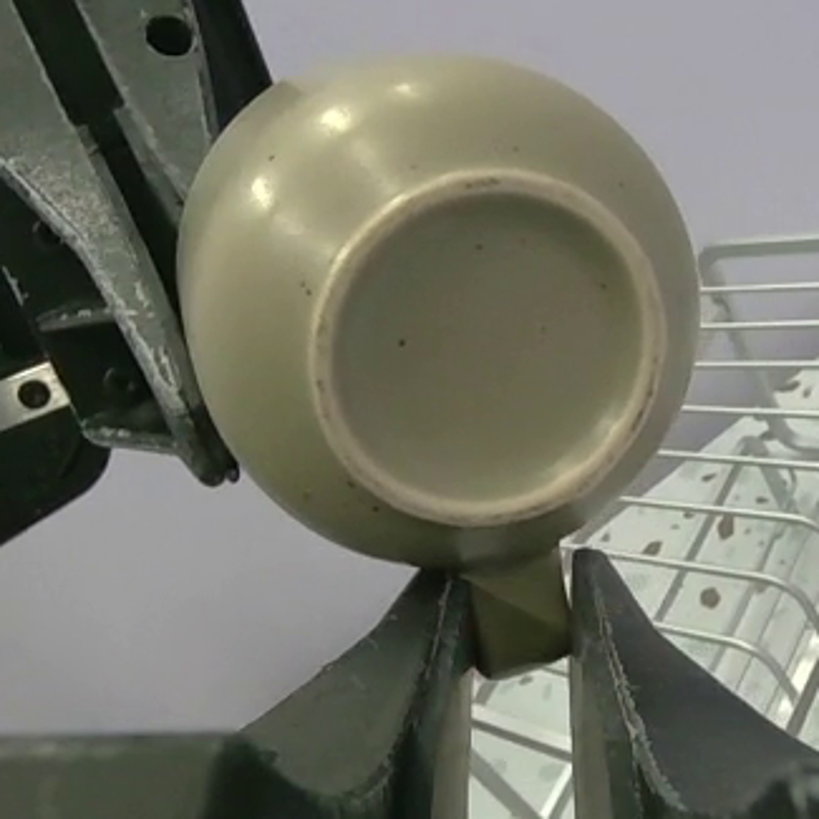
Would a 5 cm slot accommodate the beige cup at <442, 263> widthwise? no
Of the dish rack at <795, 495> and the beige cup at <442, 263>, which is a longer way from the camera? the dish rack
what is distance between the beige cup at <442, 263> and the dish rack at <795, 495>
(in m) 0.656 m
